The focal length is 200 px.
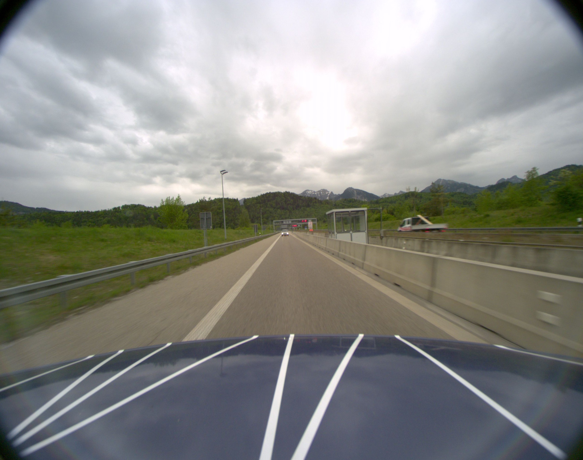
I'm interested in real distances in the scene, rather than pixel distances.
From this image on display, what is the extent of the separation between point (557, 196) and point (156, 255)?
3827 centimetres

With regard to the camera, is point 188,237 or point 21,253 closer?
point 21,253

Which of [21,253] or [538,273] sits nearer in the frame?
[538,273]

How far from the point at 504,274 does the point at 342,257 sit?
553cm

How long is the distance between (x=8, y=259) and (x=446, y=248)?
17.4 metres

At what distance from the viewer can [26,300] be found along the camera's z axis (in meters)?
3.60

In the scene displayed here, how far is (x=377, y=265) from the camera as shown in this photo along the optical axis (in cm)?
639

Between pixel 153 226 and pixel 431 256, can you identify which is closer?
pixel 431 256

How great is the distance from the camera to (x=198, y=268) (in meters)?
9.91

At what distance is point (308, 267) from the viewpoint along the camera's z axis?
29.5ft

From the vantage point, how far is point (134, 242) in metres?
15.0

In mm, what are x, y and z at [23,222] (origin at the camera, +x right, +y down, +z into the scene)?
(-20145, -749, 15341)

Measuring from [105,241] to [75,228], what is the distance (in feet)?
5.78

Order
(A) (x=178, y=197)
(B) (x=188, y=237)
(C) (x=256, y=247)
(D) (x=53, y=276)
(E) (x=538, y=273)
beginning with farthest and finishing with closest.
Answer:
(A) (x=178, y=197) → (B) (x=188, y=237) → (C) (x=256, y=247) → (D) (x=53, y=276) → (E) (x=538, y=273)

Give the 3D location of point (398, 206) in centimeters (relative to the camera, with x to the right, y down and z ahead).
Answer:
(3086, -751, 5952)

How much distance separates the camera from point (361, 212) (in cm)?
1393

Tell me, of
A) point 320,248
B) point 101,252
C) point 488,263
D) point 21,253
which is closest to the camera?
point 488,263

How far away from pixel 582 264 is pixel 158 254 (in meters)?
18.4

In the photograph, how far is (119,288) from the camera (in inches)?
306

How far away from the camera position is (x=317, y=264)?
31.1 feet

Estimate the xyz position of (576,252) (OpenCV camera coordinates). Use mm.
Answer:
(7189, 505, 5178)

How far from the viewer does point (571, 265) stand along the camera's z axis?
15.7 feet

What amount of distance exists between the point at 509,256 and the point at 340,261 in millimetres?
5802
